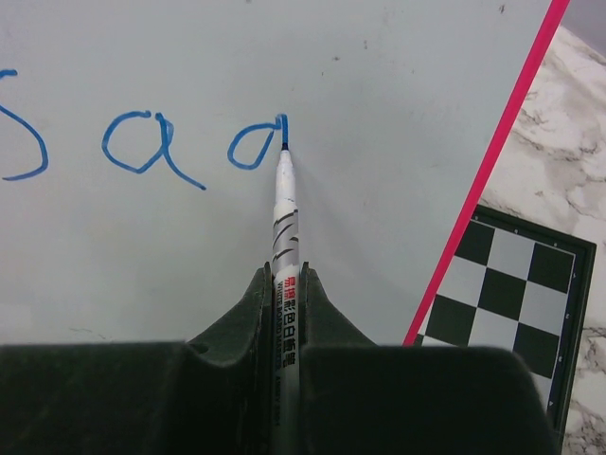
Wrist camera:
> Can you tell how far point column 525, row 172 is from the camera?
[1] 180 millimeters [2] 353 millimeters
2
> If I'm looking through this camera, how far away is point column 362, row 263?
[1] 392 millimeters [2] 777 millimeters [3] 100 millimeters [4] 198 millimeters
4
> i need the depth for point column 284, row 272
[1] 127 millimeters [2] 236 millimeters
1
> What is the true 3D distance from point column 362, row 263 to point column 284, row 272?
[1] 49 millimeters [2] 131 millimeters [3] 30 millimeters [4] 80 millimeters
4
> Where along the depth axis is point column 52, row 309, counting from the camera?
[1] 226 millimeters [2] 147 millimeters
1
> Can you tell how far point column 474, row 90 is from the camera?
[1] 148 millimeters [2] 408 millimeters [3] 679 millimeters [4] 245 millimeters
1
